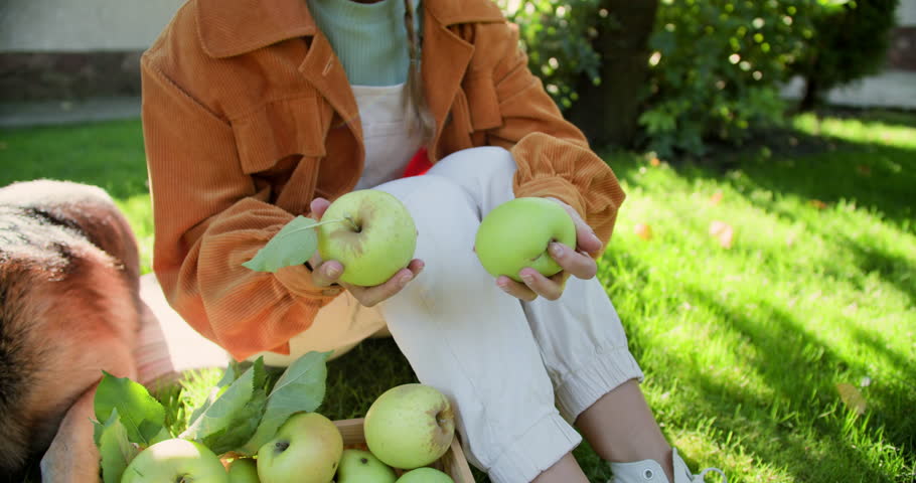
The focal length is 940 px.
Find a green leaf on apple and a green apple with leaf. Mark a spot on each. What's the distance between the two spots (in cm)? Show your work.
Green leaf on apple: at (292, 396), depth ≈ 77.3 cm
Green apple with leaf: at (348, 239), depth ≈ 73.0 cm
Offset across the image ≈ 14.0 cm
Depth offset = 77.3 − 73.0 = 4.3 cm
Straight-line distance = √(offset across the image² + depth offset²) = √(14.0² + 4.3²) = 14.6 cm
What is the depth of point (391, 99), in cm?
97.4
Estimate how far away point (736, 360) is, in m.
1.082
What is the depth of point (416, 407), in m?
0.755
